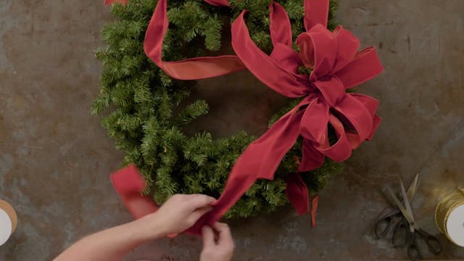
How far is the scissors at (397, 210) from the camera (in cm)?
144.8
